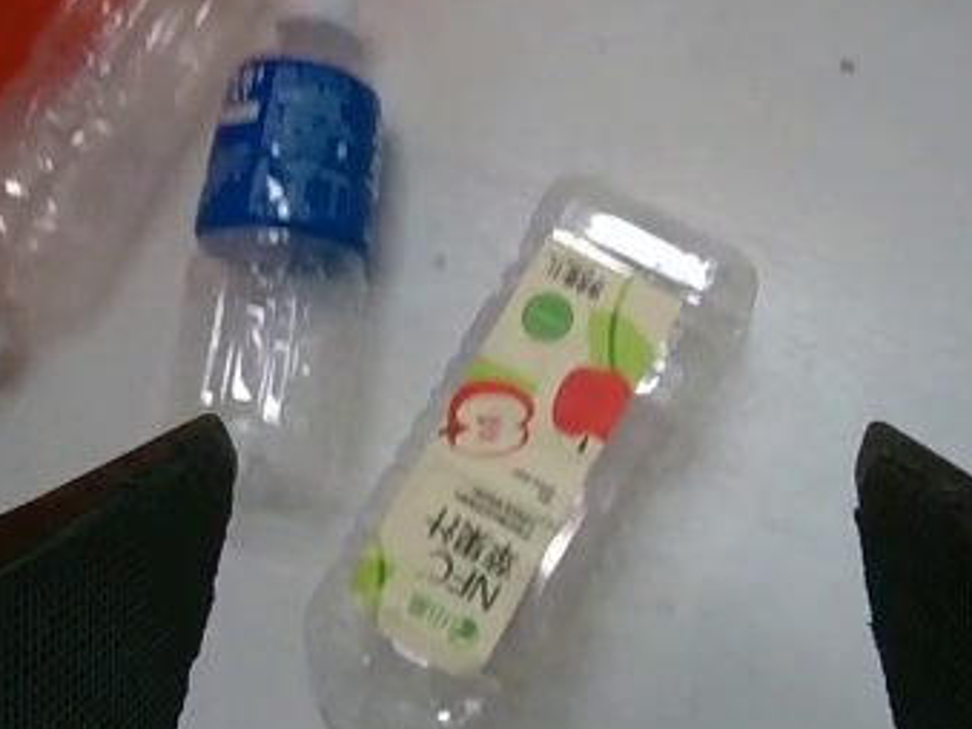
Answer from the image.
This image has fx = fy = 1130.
The labelled bottle at (609, 334) is positioned to the gripper's right.
The axial distance from the jaws to the labelled bottle at (609, 334) is 147mm.
